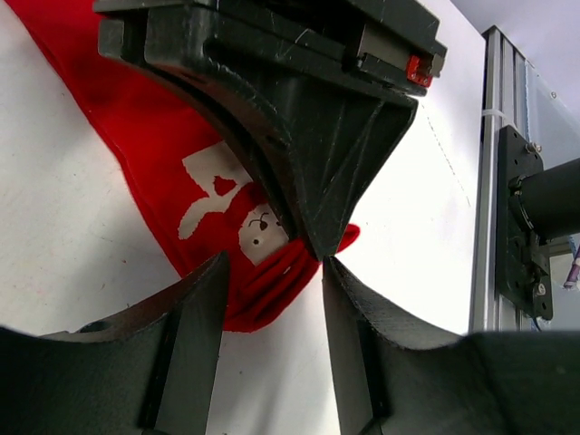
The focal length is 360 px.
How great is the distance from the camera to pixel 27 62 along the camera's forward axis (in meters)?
0.152

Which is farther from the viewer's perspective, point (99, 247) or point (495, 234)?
point (495, 234)

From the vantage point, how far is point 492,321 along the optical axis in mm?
271

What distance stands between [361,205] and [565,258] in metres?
0.285

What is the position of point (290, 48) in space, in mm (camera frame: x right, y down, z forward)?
(0, -41, 85)

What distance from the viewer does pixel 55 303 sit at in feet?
0.433

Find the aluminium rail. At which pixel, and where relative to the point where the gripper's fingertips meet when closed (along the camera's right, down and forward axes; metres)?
(489,181), offset (0.197, -0.054, 0.186)

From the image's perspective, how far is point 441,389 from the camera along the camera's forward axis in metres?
0.041

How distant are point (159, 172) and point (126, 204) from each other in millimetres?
21

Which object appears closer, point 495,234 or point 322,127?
point 322,127

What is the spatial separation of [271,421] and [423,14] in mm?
171

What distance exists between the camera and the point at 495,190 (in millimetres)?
331

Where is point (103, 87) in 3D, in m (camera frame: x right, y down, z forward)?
(-0.085, -0.061, 0.161)

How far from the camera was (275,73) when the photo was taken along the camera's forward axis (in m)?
0.093

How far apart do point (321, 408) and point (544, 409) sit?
16.7 cm

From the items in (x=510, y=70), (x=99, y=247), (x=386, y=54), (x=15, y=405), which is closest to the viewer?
(x=15, y=405)

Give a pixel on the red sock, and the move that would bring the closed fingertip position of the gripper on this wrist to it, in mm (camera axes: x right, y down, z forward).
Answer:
[154, 154], offset (-57, -48, 17)

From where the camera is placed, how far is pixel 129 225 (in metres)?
0.155

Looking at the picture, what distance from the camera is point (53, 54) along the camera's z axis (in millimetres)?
156
